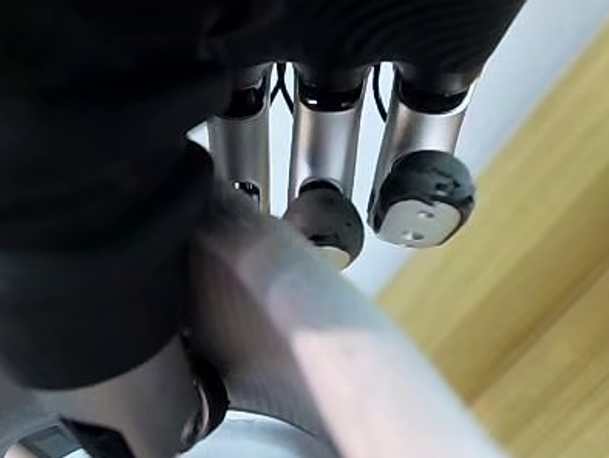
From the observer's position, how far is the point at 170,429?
7.5cm

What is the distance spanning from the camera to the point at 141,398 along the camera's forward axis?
69 millimetres

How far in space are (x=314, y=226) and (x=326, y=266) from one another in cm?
4.7

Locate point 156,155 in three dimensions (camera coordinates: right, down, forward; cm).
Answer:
(-1.8, -0.9, 5.5)

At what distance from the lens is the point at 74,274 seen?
0.174ft

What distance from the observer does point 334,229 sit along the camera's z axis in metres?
0.12

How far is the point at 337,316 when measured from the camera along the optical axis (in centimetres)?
6.8

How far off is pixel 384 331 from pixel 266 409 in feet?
0.10

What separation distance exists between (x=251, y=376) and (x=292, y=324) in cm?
1.8

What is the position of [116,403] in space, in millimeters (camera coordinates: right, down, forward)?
(-28, 26, 67)

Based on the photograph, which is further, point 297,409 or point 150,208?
point 297,409

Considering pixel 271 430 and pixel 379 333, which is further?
pixel 271 430

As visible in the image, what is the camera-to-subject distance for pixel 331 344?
65 mm

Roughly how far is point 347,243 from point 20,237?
8.6 cm

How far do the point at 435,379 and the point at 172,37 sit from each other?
0.171 feet

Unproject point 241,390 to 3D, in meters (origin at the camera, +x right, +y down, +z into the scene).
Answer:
(-0.011, 0.029, 0.083)

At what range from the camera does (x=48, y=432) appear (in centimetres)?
7.7

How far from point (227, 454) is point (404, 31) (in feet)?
0.26

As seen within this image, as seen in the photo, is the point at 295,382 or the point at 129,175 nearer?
the point at 129,175

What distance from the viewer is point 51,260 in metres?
0.05

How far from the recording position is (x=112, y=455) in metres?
0.07
